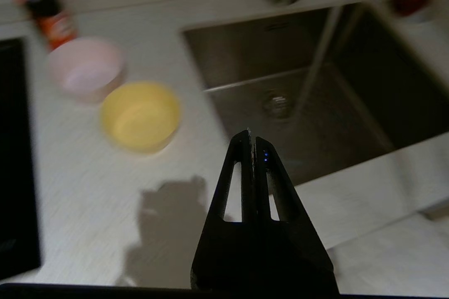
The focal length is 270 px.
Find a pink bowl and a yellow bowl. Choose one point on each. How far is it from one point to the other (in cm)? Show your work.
Pink bowl: pixel (86, 60), depth ~ 51.8 cm
Yellow bowl: pixel (140, 111), depth ~ 47.4 cm
Offset in the image plane ~ 15.8 cm
Depth offset = 51.8 - 47.4 = 4.4 cm
Distance = sqrt(offset in the image plane**2 + depth offset**2) = sqrt(15.8**2 + 4.4**2) = 16.4 cm
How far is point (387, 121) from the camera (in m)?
0.728
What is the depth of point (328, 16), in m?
0.681
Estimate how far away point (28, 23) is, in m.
0.551
